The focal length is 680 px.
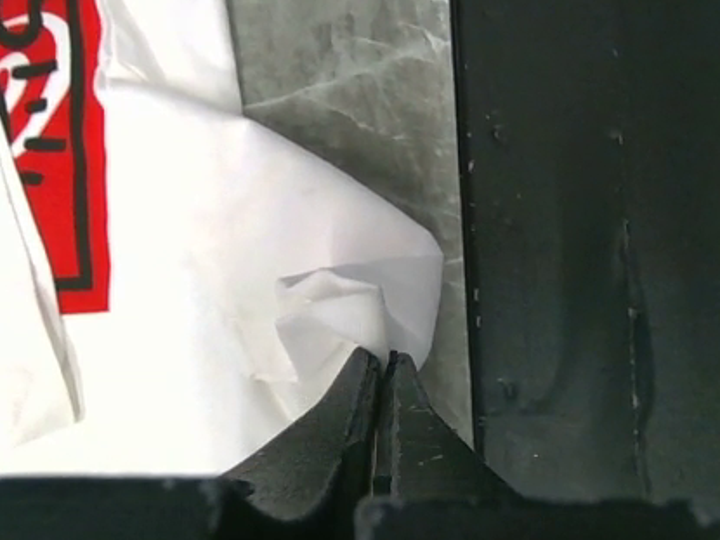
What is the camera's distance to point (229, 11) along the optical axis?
303mm

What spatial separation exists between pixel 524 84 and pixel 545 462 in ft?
0.50

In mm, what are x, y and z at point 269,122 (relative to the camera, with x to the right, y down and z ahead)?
(-38, -63, 297)

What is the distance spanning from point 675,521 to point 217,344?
0.902 ft

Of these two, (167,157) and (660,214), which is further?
(167,157)

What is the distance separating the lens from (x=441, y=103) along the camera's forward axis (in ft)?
0.93

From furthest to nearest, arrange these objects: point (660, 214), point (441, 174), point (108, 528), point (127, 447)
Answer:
1. point (127, 447)
2. point (441, 174)
3. point (660, 214)
4. point (108, 528)

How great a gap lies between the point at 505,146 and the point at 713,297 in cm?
10.1

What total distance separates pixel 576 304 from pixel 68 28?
0.26 meters

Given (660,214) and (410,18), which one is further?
(410,18)

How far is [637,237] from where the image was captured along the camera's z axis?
260 millimetres

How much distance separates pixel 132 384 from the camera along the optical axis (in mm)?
304

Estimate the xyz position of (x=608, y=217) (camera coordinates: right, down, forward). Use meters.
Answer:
(0.099, -0.021, 0.263)

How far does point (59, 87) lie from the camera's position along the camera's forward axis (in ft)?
1.04

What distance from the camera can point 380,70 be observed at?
28.8 cm

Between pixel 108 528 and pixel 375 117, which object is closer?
pixel 108 528

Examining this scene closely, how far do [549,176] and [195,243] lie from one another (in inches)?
5.92

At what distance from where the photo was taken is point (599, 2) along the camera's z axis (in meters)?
0.27

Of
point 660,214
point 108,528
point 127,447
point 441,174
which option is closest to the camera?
point 108,528

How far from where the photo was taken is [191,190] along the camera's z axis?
293 mm

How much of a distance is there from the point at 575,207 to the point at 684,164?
4.5 centimetres

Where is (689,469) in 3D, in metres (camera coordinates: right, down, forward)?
(0.129, 0.078, 0.253)

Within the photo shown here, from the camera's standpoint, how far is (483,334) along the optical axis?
274mm
